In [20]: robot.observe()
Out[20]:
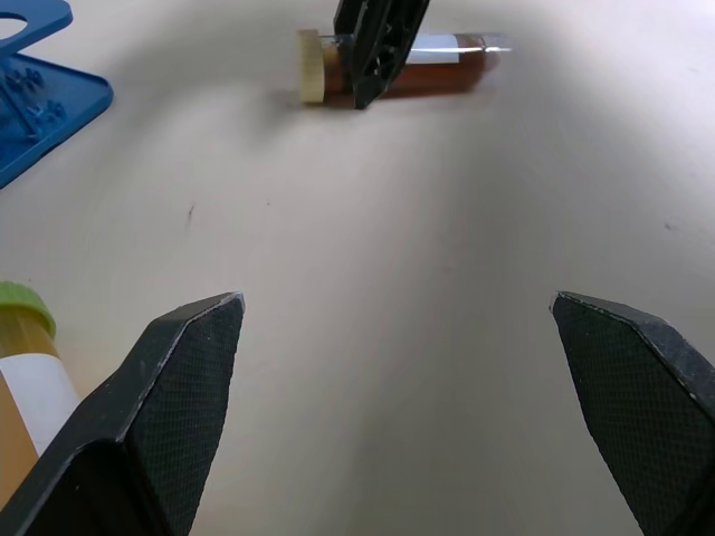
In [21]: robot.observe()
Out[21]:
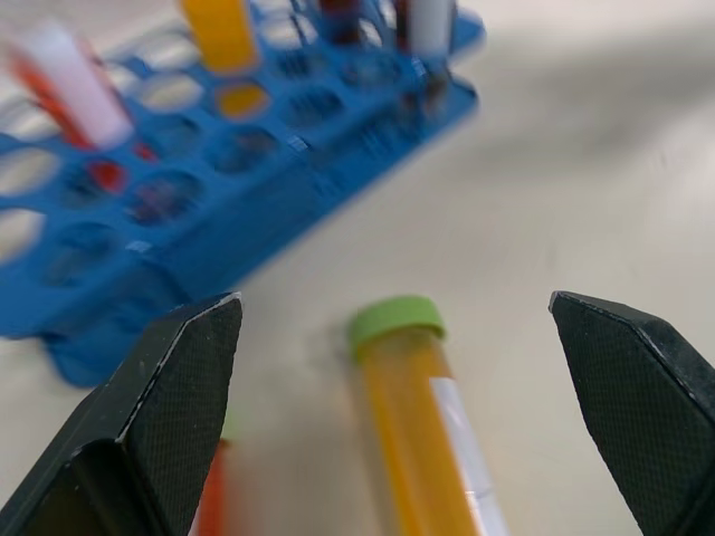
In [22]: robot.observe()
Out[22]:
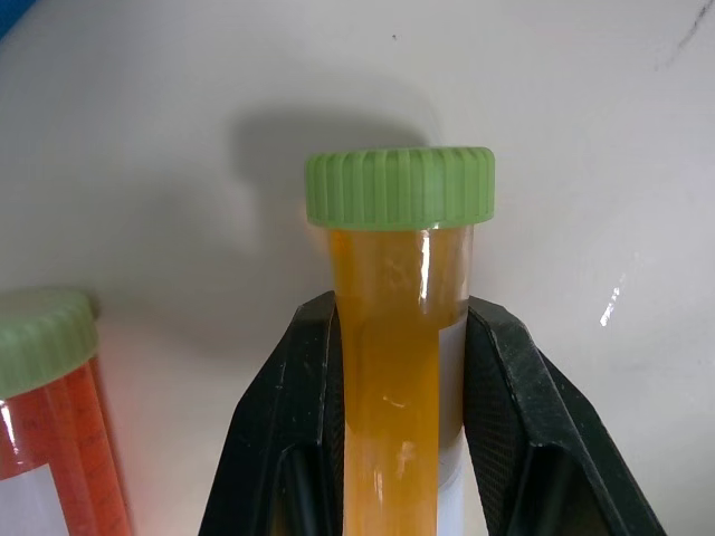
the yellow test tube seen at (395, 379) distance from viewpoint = 8.1 centimeters
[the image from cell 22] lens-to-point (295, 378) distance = 6.7 centimeters
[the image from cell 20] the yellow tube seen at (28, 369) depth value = 12.7 centimeters
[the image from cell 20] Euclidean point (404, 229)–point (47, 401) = 13.5 centimeters
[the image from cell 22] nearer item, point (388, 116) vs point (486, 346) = point (486, 346)
